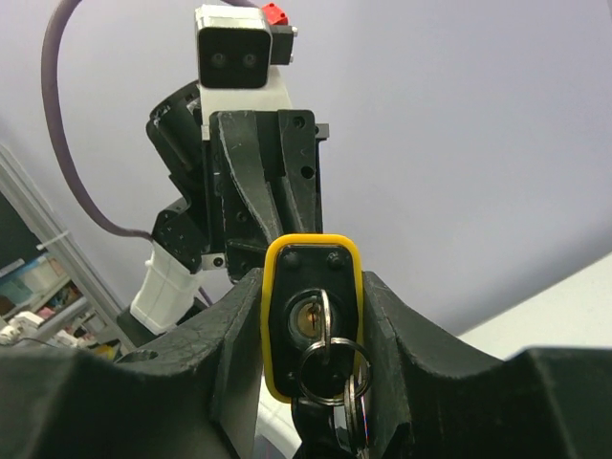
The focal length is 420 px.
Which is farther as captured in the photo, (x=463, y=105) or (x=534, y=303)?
(x=534, y=303)

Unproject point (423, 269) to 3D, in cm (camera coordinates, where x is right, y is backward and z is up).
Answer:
(23.3, -81.7, -7.9)

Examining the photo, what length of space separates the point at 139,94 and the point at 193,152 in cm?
40.5

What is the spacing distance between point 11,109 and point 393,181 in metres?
0.622

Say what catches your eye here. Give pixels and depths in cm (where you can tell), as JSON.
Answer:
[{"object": "keyhole", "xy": [308, 318], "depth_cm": 11.6}, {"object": "ring", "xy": [331, 369]}]

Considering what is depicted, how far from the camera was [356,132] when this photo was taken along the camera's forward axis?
0.721 metres

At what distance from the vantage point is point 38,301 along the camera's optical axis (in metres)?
2.681

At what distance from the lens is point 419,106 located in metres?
0.721

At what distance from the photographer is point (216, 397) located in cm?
7.4

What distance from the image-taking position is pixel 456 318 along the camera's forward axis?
2.825ft

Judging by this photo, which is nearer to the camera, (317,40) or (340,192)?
(317,40)

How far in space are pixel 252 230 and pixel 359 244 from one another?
56.2 centimetres

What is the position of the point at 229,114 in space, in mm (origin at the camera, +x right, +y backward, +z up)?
(-42, -232, 64)

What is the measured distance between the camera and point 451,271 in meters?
0.826

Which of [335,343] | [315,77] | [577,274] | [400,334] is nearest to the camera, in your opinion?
[400,334]

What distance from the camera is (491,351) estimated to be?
29.34 inches

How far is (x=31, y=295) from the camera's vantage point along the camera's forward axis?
2.772 m

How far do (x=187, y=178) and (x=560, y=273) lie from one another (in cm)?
83.9
